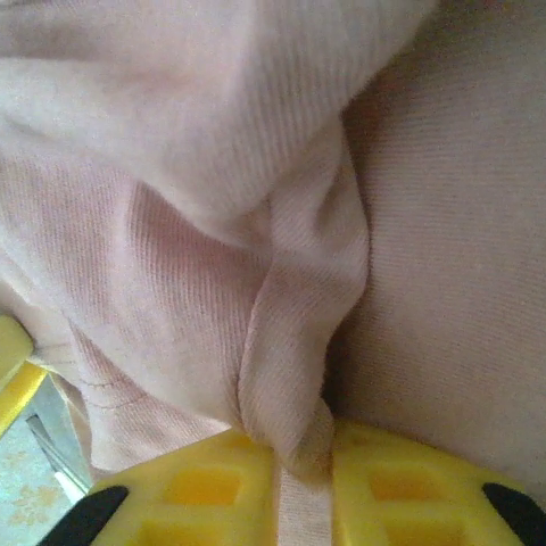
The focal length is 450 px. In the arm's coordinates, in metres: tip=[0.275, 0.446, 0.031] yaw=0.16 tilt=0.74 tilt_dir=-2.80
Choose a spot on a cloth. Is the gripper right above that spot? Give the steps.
Cloth: at (151, 165)
Spot straight below the gripper: (327, 413)
Gap right in the image ≈ -0.018 m
Gap up in the image ≈ 0.059 m
Image right, in the arm's axes = (cos(yaw), sin(yaw)) = (cos(0.16), sin(0.16)) = (0.987, 0.159)
Image up, in the arm's axes = (-sin(yaw), cos(yaw)) = (-0.159, 0.987)
Move = gap right × image right + gap up × image up = -0.018 × (0.987, 0.159) + 0.059 × (-0.159, 0.987) = (-0.027, 0.055) m
Goal = tip + move = (0.275, 0.446) + (-0.027, 0.055) = (0.248, 0.501) m
Distance to move = √((-0.027)² + 0.055²) = 0.061 m
Lined up (within 0.02 m)? 0.061 ≥ 0.02, so no
